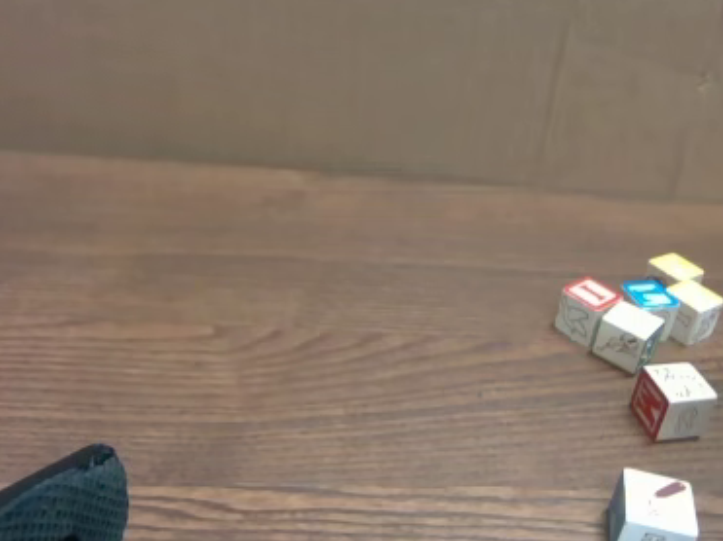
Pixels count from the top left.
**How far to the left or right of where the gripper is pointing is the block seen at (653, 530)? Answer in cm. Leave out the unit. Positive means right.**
8.7

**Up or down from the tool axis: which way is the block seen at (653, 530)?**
down

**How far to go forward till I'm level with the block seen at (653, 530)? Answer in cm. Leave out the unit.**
11.6

